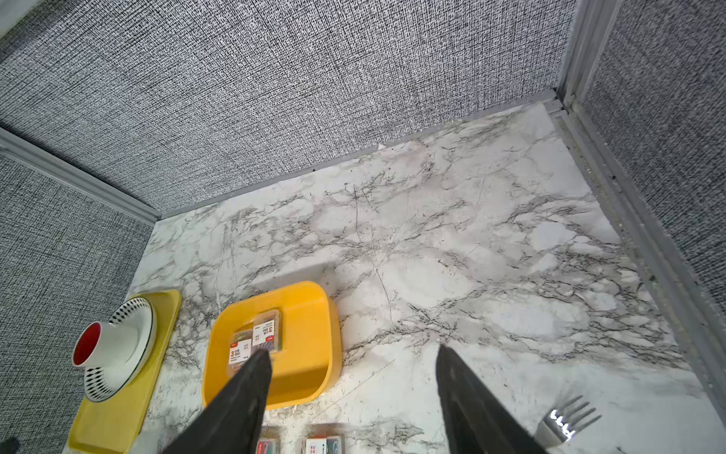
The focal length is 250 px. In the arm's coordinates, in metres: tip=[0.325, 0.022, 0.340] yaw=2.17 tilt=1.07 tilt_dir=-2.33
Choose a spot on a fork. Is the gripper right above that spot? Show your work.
Fork: at (558, 426)
Spot straight below the gripper: (441, 388)
Gap right in the picture ≈ 0.126 m
Gap up in the picture ≈ -0.035 m
Picture right, in the arm's axes = (cos(yaw), sin(yaw)) = (cos(2.17), sin(2.17)) = (-0.564, 0.826)
Picture up, in the arm's axes = (-sin(yaw), cos(yaw)) = (-0.826, -0.564)
Move = gap right × picture right + gap up × picture up = 0.126 × (-0.564, 0.826) + (-0.035) × (-0.826, -0.564) = (-0.042, 0.124) m
Goal = tip + move = (0.325, 0.022) + (-0.042, 0.124) = (0.283, 0.146) m
Distance to move = √((-0.042)² + 0.124²) = 0.131 m
Lined up (within 0.02 m)? 0.131 ≥ 0.02, so no
